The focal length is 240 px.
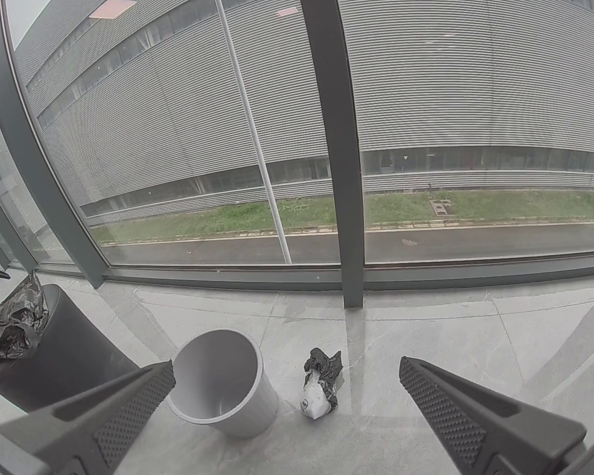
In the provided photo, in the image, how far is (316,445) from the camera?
1.520 ft

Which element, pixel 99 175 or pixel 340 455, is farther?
pixel 99 175

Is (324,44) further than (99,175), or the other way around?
(99,175)

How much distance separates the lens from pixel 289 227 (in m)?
0.810

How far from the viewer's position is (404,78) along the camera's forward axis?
1.634 ft

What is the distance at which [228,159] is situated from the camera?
0.704 m

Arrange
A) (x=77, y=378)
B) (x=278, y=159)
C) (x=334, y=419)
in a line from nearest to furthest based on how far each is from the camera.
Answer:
(x=77, y=378) → (x=334, y=419) → (x=278, y=159)

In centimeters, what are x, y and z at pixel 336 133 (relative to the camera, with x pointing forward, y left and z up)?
(47.5, -8.3, 21.6)

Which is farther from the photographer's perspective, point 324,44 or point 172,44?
point 172,44

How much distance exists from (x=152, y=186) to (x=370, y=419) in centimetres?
103.1

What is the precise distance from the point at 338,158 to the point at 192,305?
2.624 ft

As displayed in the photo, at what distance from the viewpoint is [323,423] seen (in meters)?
0.506

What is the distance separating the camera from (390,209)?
2.330ft

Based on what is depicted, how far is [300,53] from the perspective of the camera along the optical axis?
0.506 meters

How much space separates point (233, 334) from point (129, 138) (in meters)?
0.764

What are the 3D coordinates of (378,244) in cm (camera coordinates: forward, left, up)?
(78.9, -27.3, -2.2)

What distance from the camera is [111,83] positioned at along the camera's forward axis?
0.594 m

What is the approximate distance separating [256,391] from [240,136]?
2.118 feet

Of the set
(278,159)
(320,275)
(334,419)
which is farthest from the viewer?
(320,275)

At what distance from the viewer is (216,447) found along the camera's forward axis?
1.561 ft

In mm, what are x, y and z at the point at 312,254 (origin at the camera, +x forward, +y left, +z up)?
(863, -55, -61)

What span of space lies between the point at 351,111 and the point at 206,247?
758 millimetres

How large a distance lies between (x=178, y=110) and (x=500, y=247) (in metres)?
1.156
